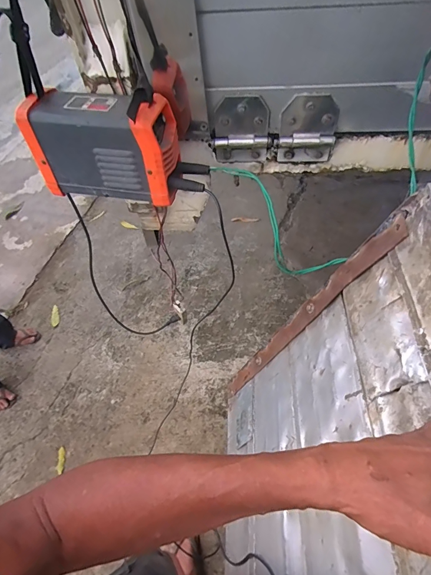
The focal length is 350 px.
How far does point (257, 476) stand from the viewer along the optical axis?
25.9cm

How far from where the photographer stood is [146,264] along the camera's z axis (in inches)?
90.43

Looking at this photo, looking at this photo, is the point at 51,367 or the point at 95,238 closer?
the point at 51,367

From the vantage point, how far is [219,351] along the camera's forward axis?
1.703m

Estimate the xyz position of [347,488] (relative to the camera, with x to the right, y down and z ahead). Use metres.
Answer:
(0.092, 0.139, 0.240)

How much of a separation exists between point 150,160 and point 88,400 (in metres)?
1.474

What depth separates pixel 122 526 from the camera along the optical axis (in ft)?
0.889

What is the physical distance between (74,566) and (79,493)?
0.206 feet

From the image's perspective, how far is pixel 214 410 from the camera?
150.7 centimetres

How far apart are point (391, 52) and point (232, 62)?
0.811 ft

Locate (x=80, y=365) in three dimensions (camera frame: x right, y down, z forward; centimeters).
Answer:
(-73.5, 42.6, 189.1)

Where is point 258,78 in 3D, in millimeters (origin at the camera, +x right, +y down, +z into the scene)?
(73, -353, 585)

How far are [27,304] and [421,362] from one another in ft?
8.329

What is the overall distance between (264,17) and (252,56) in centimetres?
5.3

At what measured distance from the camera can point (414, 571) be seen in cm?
34.9

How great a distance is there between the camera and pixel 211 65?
1.858 feet

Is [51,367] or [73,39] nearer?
[73,39]

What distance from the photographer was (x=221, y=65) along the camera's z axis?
568mm

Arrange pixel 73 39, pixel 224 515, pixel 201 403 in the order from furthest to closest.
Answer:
1. pixel 201 403
2. pixel 73 39
3. pixel 224 515

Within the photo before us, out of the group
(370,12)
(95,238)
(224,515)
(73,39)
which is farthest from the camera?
(95,238)

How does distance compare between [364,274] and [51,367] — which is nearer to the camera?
[364,274]

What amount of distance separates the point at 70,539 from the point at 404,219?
0.525m

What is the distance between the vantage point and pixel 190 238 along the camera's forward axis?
2.337 m
